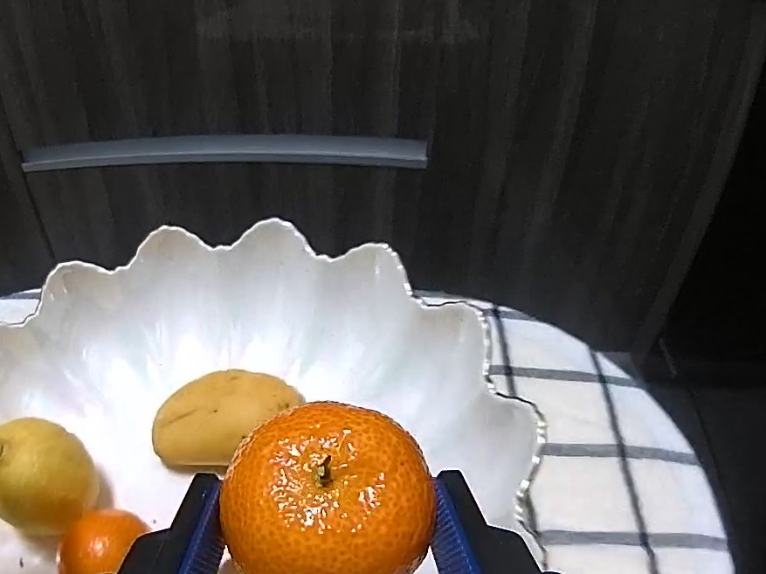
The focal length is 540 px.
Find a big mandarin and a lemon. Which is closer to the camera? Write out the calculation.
Big mandarin: pixel (329, 489), depth ≈ 9.9 cm
Lemon: pixel (38, 477), depth ≈ 19.9 cm
Comparison: 9.9 < 19.9
Closer to the camera: big mandarin
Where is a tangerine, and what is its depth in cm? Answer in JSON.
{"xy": [97, 544], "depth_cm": 19.0}
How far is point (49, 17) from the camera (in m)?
0.529
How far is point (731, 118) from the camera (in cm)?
49.7
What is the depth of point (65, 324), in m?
0.278
